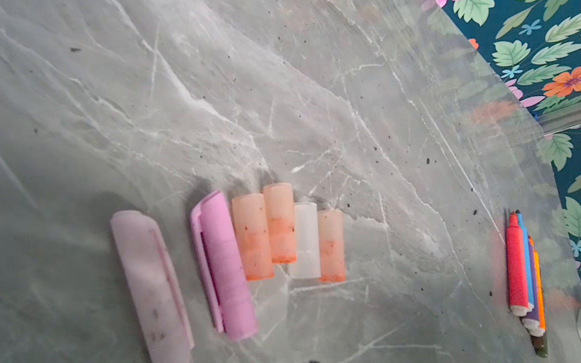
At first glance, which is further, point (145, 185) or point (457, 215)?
point (457, 215)

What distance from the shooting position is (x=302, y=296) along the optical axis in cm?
17.5

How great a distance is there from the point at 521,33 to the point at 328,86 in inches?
19.61

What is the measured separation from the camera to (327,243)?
18.0 centimetres

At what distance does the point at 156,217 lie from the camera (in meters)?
0.131

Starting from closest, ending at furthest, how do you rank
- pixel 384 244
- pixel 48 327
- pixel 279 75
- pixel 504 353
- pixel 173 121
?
pixel 48 327 → pixel 173 121 → pixel 279 75 → pixel 384 244 → pixel 504 353

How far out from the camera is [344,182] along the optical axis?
8.82 inches

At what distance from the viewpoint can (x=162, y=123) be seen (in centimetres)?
14.3

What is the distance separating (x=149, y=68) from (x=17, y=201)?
0.073m

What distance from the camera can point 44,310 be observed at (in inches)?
3.89

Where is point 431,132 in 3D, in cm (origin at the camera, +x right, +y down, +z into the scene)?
(13.6, -4.4, 34.2)

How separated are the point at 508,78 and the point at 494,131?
0.234 meters

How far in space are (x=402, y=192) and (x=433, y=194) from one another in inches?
2.21

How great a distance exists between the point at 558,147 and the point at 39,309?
37.38 inches

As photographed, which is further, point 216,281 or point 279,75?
point 279,75

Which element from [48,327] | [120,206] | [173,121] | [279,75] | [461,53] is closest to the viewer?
[48,327]

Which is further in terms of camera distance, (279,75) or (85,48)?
(279,75)

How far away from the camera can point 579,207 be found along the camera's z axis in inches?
28.66

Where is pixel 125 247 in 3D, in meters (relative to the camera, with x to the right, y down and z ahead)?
(-0.060, 0.022, 0.117)

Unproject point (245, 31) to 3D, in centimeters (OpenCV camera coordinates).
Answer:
(-2.7, -8.0, 19.4)

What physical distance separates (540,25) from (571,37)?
0.071 meters

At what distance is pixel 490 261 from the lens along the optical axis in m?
0.369

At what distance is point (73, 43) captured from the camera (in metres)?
0.125
